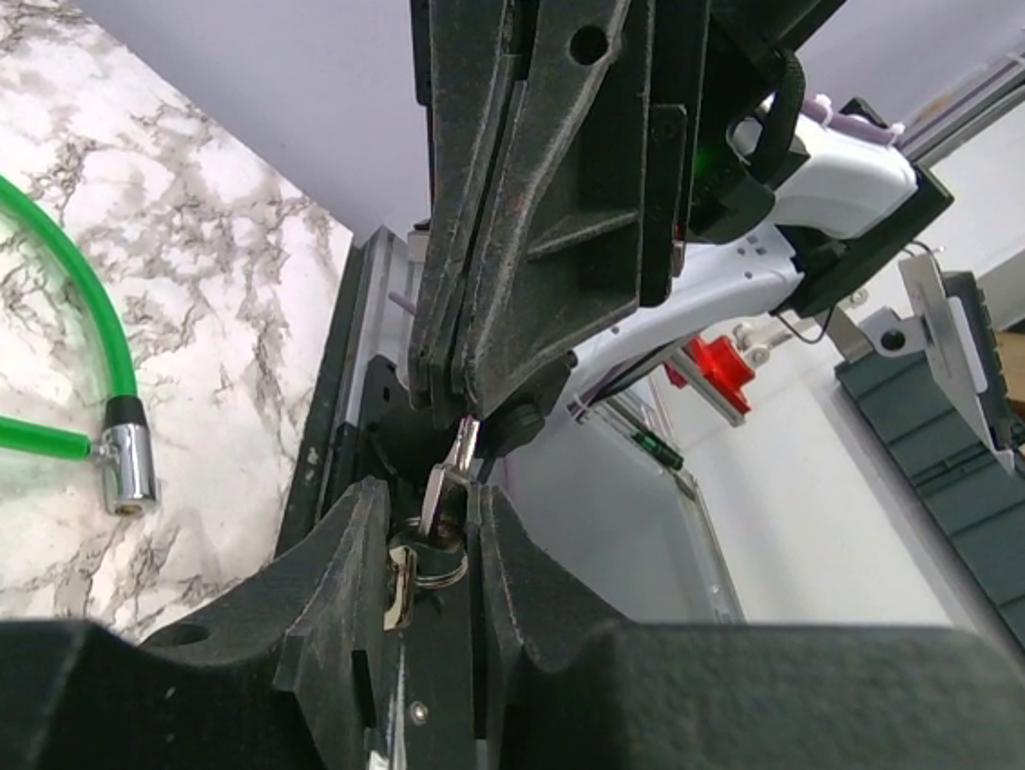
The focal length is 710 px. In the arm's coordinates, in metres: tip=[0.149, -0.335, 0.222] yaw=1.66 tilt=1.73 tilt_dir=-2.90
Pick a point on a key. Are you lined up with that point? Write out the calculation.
Key: pixel (446, 486)
Spot straight below the gripper: (428, 502)
Gap right in the image ≈ -0.005 m (measured in the arm's xy plane; from this camera angle, the point appears right of the landing spot)
Gap up in the image ≈ -0.009 m (measured in the arm's xy plane; from this camera angle, the point appears above the landing spot)
Image right, in the arm's axes = (cos(yaw), sin(yaw)) = (cos(1.66), sin(1.66)) = (-0.089, 0.996)
Image up, in the arm's axes = (-sin(yaw), cos(yaw)) = (-0.996, -0.089)
Move = gap right × image right + gap up × image up = -0.005 × (-0.089, 0.996) + (-0.009) × (-0.996, -0.089) = (0.009, -0.004) m
New position = tip + move = (0.149, -0.335) + (0.009, -0.004) = (0.158, -0.339) m
Length of the move = √(0.009² + (-0.004)²) = 0.010 m
Lined up (within 0.02 m)? 0.010 < 0.02, so yes
